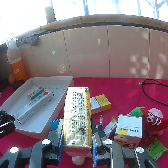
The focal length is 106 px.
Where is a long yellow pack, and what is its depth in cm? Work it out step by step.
Position in the image: (77, 117)
Endpoints: (63, 121), (91, 121)
Apparent span = 91 - 63 = 28 px
Physical span ≈ 2.6 cm
Distance = focal length × physical span / apparent span = 106 × 2.6 / 28 = 9.8 cm
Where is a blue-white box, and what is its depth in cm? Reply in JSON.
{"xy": [128, 128], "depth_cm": 16.8}
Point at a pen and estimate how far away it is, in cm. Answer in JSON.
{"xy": [100, 120], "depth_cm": 26.3}
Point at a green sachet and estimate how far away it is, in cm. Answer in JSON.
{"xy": [155, 148], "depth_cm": 17.4}
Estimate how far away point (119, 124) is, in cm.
18.1
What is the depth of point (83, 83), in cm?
48.6
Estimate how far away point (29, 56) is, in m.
0.533
